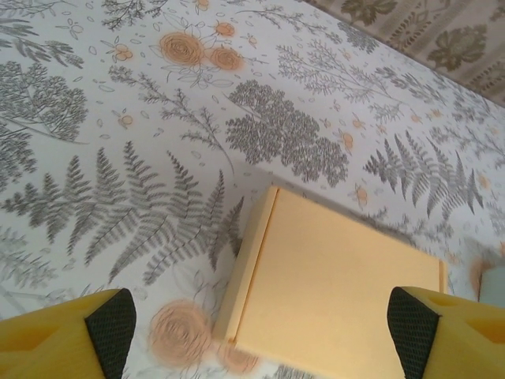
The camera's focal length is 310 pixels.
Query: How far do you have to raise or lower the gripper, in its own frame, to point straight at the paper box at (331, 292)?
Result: down 7.1 centimetres
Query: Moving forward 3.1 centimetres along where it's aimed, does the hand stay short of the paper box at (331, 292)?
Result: yes
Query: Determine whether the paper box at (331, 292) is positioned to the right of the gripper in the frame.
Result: yes
